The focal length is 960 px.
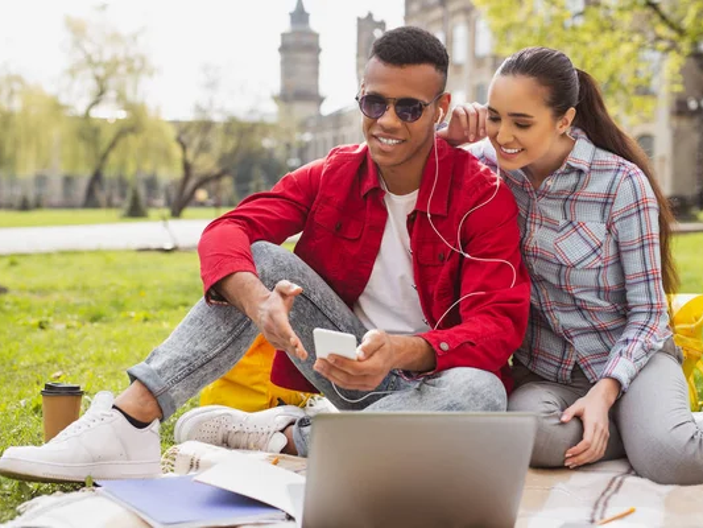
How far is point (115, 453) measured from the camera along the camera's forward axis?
9.03ft

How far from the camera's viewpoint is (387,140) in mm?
3056

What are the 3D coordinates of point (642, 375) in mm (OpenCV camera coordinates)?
(929, 355, 3077)

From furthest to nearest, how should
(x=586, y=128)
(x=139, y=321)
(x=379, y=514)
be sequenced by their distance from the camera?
(x=139, y=321) → (x=586, y=128) → (x=379, y=514)

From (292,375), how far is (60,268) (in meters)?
9.37

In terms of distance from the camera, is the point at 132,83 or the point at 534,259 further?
the point at 132,83

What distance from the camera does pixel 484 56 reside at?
44.9 m

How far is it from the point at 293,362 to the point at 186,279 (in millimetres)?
7373

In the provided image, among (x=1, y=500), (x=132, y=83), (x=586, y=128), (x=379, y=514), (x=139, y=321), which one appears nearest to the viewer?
(x=379, y=514)

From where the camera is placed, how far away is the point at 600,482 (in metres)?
2.93

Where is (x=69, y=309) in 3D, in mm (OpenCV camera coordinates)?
(-2281, 368, 7761)

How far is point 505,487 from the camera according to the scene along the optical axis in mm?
2222

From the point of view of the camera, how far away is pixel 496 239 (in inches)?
118

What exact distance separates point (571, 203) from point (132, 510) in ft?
5.58

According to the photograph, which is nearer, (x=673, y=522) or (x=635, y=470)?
(x=673, y=522)

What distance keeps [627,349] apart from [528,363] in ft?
1.38

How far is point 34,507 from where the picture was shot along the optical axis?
8.05 feet

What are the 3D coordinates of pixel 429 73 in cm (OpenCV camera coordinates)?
(25, -60, 304)

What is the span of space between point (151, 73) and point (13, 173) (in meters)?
7.68

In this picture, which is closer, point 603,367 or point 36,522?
point 36,522

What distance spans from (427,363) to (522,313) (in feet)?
1.16

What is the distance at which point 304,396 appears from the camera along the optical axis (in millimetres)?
3696

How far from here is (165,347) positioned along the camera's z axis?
2882 mm
